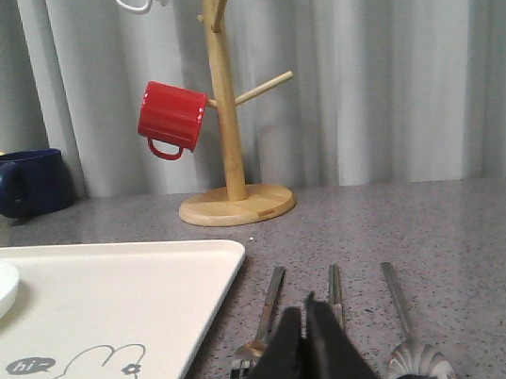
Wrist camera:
Compute the distance from the fingertips to the spoon at column 421, row 378. Measure in centimeters. Reply in plain English.
Answer: The distance from the fingertips to the spoon at column 421, row 378 is 15.9 centimetres.
Is the fork at column 248, row 354 leftward or rightward of the gripper? Reply in plain English.
Answer: For alignment with the fork at column 248, row 354, the direction of travel is left.
what's the side-to-side gap from the fingers to the tray at column 104, row 329
Measure in centimeters. Reply in plain English.
Answer: Compared with the fingertips, the tray at column 104, row 329 sits off to the side by 14.6 centimetres left.
Quick check: fingertips to the tray at column 104, row 329, along the approach axis, how far? Measure in centimeters. Reply in plain English.
Answer: The forward distance from the fingertips along the gripper's pointing direction to the tray at column 104, row 329 is 19.1 centimetres.
What vertical jog, in the gripper's own frame, puts the fingertips in line with the fork at column 248, row 354? Measure in centimeters. Reply in plain English.
Answer: To line the gripper up with the fork at column 248, row 354 in its own frame, it must move 10.4 centimetres down.
